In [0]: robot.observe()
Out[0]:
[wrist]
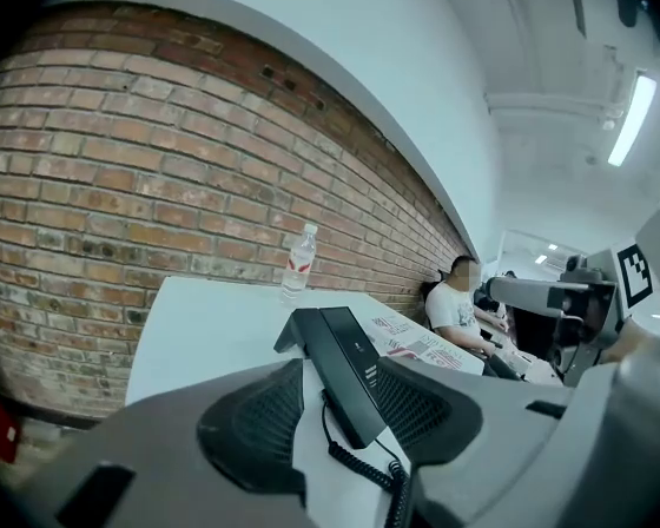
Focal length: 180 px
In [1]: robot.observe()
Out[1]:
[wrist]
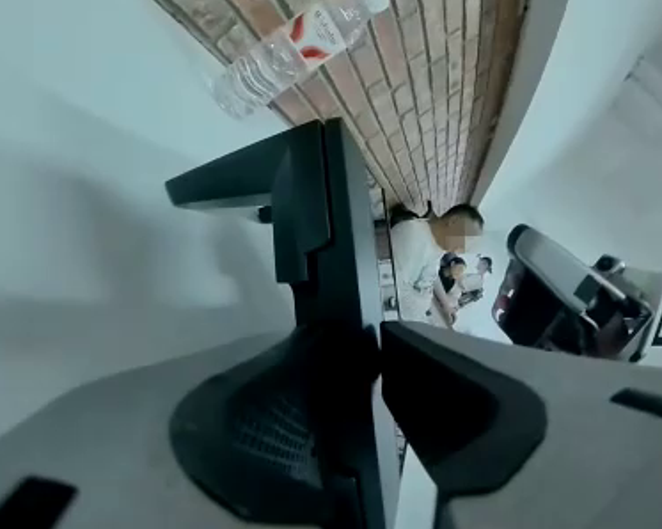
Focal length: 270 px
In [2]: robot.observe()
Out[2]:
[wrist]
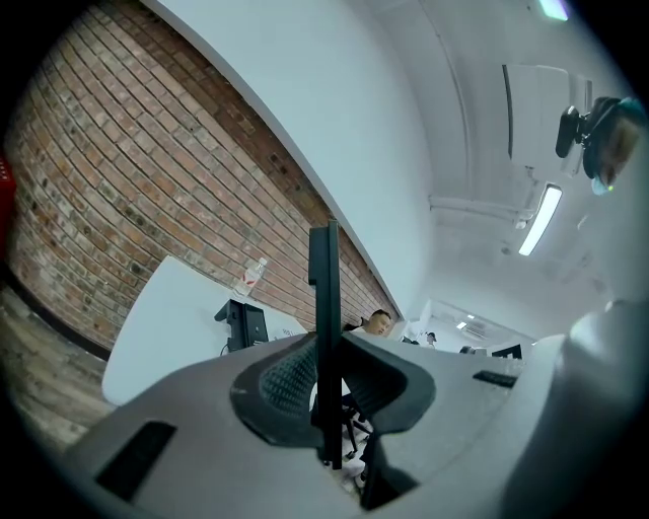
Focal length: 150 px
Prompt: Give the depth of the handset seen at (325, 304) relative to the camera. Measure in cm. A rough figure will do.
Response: 11 cm.

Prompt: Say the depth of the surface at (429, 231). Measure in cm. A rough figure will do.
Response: 216 cm.

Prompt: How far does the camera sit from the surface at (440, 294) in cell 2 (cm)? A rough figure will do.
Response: 269 cm.

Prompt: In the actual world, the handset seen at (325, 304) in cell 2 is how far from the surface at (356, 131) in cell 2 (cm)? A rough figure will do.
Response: 101 cm.

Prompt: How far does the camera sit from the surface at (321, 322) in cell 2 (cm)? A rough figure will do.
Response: 10 cm.

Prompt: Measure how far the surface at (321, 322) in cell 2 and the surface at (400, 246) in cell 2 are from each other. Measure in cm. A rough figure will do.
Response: 160 cm.

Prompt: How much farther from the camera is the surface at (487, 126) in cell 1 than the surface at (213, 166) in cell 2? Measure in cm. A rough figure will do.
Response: 48 cm.

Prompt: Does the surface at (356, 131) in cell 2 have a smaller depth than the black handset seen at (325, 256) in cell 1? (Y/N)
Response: N.

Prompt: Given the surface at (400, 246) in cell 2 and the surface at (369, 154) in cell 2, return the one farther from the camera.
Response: The surface at (400, 246) in cell 2.

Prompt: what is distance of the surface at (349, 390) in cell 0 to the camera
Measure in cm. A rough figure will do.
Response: 18 cm.

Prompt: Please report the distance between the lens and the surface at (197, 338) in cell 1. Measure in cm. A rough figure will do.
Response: 13 cm.

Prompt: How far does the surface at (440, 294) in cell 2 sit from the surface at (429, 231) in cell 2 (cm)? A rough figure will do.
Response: 147 cm.

